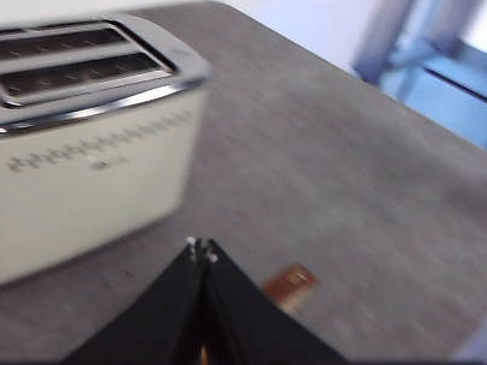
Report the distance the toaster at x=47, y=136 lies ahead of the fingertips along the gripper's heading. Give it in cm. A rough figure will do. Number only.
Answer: 25
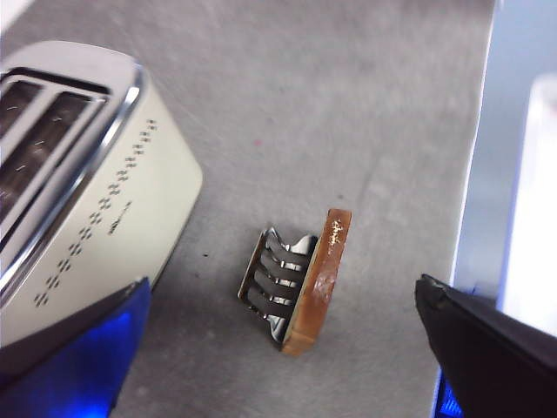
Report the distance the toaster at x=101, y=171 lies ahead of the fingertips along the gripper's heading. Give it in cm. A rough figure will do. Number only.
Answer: 18
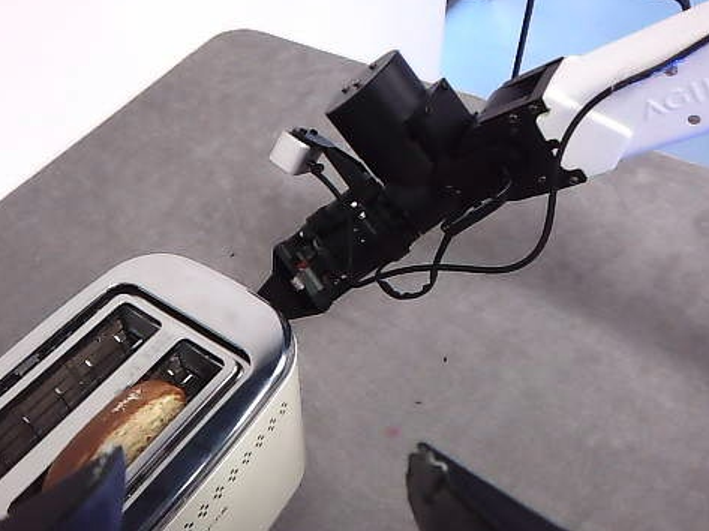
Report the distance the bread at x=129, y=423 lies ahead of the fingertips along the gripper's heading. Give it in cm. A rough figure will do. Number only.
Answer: 22
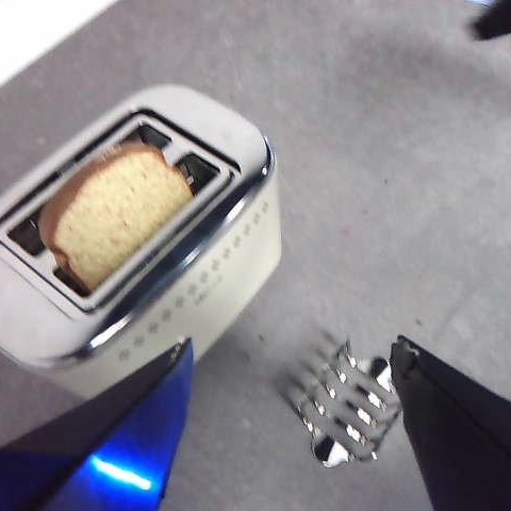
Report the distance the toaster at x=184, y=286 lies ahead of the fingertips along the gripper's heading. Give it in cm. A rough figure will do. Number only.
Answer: 21
